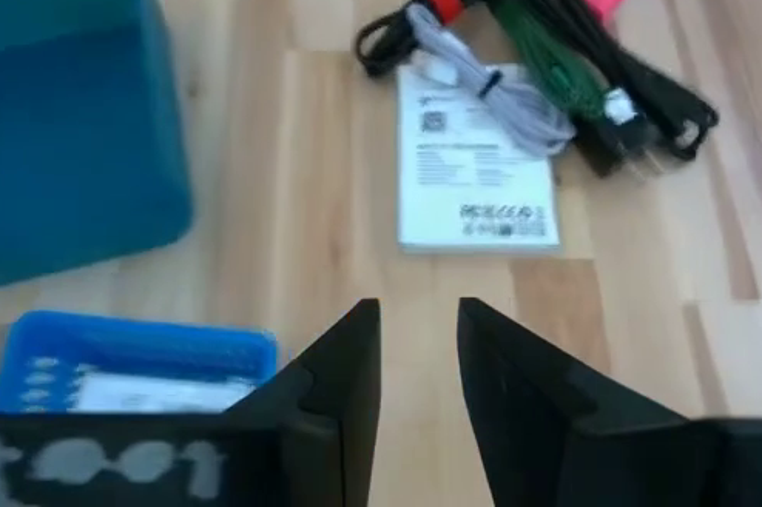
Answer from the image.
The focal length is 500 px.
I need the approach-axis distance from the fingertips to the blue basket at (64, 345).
Around 9.6 cm.
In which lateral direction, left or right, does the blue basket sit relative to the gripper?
Left.
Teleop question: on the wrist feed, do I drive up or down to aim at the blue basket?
Down.
